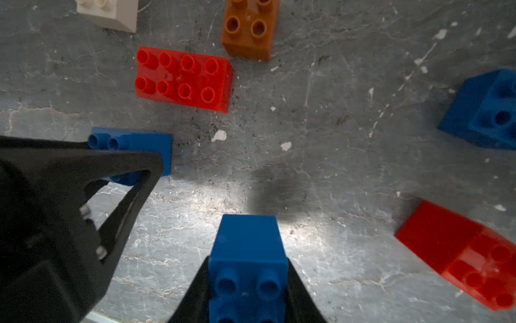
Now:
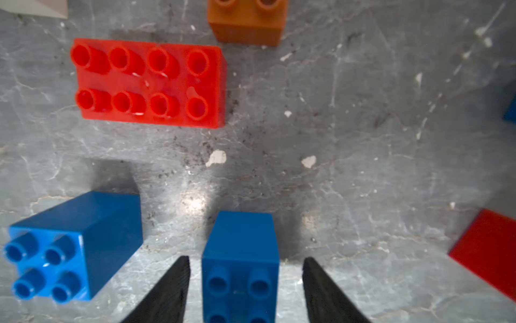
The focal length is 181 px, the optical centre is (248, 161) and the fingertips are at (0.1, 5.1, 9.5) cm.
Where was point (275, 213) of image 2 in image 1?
[258, 183]
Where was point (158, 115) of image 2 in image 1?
[183, 97]
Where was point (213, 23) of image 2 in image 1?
[225, 43]
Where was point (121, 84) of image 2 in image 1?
[163, 76]
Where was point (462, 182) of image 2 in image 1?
[406, 175]
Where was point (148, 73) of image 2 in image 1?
[180, 71]
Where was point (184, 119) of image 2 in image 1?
[199, 101]
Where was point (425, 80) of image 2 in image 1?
[376, 93]
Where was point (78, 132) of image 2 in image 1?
[129, 107]
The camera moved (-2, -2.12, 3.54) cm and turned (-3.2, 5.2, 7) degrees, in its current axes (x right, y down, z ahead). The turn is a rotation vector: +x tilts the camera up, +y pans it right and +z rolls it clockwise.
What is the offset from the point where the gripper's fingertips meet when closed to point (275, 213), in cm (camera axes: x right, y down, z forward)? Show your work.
Match in image 1: (258, 183)
Lens distortion: small
Without the rotation = (258, 183) rotated by (3.2, -5.2, -7) degrees = (244, 172)
Shift in y = 172 - 213 = -41 px
Pixels from centre = 172 - 161 = 11 px
Depth = (focal length * move down - pixels from centre * move ahead) / shift = (181 * (-2.12) - 11 * 3.54) / (-41) = (-383.72 - 38.94) / (-41) = -422.66 / (-41) = 10.3 cm
Right of the camera ~ 1.6 cm
Down from the camera ~ 2.7 cm
Offset = (right, down, depth) - fingertips = (1.6, 2.7, 10.3) - (0.1, 5.1, 9.5) = (1.5, -2.4, 0.8) cm
If I closed now, would that point be between the fingertips? no
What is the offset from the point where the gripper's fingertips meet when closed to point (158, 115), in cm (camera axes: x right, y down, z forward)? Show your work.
Match in image 1: (183, 97)
Lens distortion: small, but non-square pixels can throw off triangulation
Depth ~ 8.1 cm
Right of the camera ~ -4.0 cm
Down from the camera ~ -1.9 cm
Offset = (right, down, depth) - fingertips = (-4.0, -1.9, 8.1) - (0.1, 5.1, 9.5) = (-4.1, -7.0, -1.4) cm
If I closed now, would that point be between the fingertips? no
